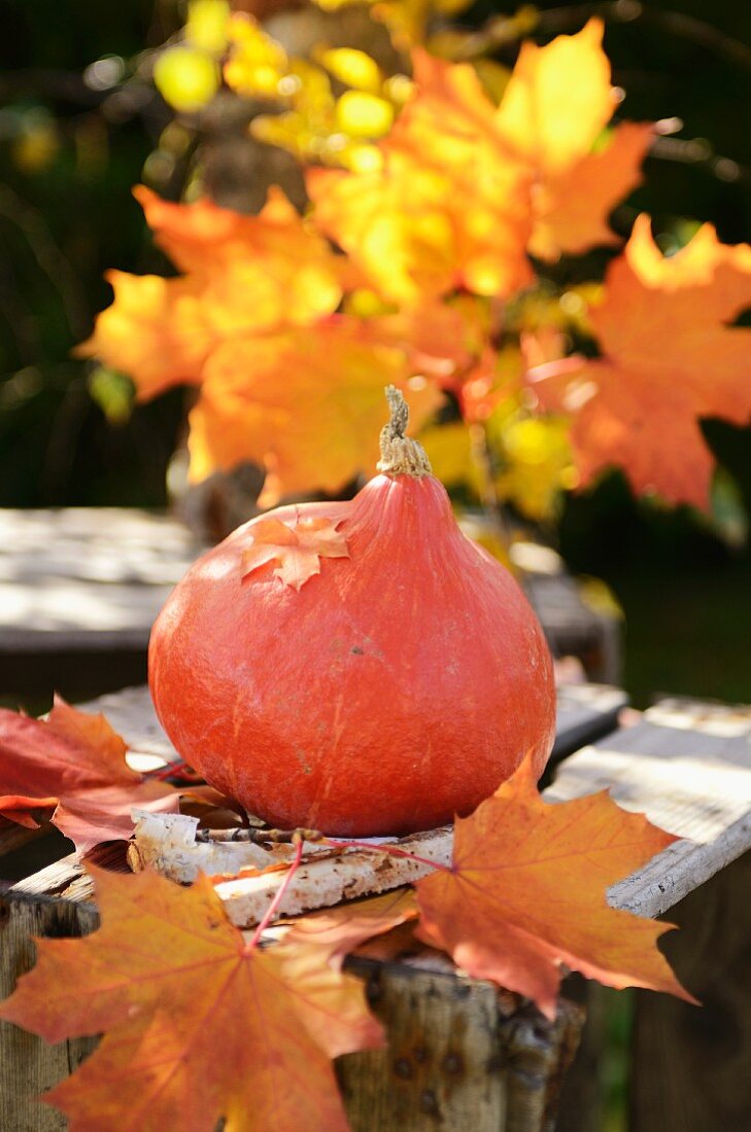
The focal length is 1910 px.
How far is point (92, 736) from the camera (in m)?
0.83
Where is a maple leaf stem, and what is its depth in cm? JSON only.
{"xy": [388, 851], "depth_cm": 72.9}
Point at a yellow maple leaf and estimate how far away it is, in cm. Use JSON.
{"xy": [299, 405], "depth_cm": 105.2}
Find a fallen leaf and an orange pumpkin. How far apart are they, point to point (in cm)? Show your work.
Fallen leaf: at (545, 893), depth ~ 68.5 cm
Orange pumpkin: at (353, 661), depth ~ 74.4 cm
Offset across the image ~ 10.6 cm
Depth offset = 74.4 - 68.5 = 5.9 cm
Straight-line distance = sqrt(offset across the image**2 + depth offset**2) = sqrt(10.6**2 + 5.9**2) = 12.1 cm
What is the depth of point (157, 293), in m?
1.06
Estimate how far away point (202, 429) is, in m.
1.08
